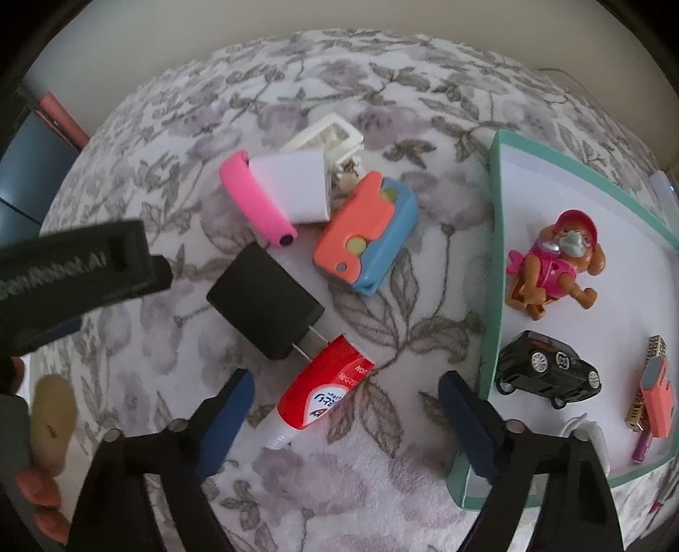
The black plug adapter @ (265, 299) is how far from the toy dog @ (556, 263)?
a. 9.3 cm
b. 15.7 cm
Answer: b
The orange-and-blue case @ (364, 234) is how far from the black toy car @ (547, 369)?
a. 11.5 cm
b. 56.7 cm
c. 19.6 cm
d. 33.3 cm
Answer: a
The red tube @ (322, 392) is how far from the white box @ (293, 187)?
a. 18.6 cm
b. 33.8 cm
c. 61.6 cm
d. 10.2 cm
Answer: d
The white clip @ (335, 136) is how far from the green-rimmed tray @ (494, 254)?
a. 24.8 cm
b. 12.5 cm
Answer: b
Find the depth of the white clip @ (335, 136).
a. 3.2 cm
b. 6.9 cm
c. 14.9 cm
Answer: c
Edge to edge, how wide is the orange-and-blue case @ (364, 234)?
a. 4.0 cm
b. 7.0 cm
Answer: a
